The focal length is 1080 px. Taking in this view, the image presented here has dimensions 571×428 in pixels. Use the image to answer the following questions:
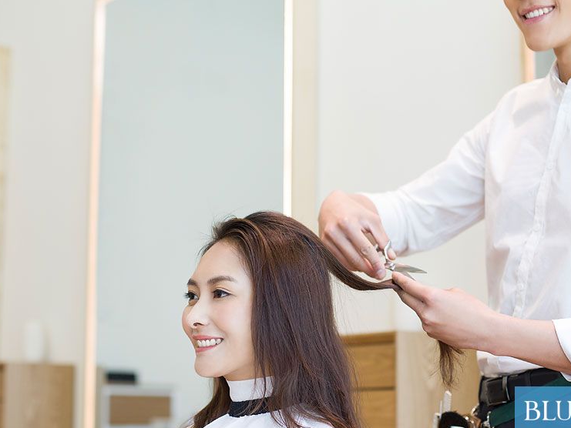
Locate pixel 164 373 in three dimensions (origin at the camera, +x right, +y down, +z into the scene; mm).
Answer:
(-404, 536, 3641)

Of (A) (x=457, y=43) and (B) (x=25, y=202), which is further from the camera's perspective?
(B) (x=25, y=202)

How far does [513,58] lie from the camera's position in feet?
9.39

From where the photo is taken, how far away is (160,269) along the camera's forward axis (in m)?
3.75

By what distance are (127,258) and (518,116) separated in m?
2.33

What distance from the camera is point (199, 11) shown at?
373 cm

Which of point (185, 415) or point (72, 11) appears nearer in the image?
point (185, 415)

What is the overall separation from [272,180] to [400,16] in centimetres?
64

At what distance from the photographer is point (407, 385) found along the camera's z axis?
9.13 feet

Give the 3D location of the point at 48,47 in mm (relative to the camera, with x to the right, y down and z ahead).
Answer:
(-989, -697, 4563)

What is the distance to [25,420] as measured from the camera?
4.14m

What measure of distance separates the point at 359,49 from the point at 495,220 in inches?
62.0

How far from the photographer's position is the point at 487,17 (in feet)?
9.67

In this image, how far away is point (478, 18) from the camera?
2969 mm

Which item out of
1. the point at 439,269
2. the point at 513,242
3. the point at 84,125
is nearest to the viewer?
the point at 513,242

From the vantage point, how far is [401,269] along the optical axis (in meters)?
1.84

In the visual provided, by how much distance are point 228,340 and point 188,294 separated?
5.1 inches

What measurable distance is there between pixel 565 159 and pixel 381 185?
149cm

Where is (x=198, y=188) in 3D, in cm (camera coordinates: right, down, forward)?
(-29, -9, 365)

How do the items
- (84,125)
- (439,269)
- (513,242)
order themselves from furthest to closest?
1. (84,125)
2. (439,269)
3. (513,242)

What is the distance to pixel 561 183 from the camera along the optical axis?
1.68 meters

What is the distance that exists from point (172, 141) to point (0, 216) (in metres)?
1.27

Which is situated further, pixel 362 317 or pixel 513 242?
pixel 362 317
